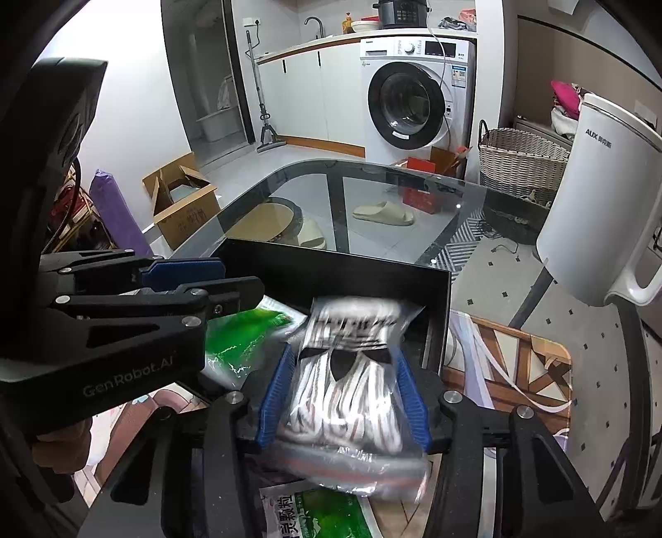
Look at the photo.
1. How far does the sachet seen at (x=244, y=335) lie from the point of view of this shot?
153mm
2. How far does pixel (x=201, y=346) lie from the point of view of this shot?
70mm
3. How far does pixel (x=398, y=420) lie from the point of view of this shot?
93mm
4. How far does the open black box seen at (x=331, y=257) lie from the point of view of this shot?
166mm
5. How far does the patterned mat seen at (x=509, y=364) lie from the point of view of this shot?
170mm
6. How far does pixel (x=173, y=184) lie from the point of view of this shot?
1018mm
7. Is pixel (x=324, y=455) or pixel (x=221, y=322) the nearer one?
pixel (x=324, y=455)
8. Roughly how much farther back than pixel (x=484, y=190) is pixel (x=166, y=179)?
642mm
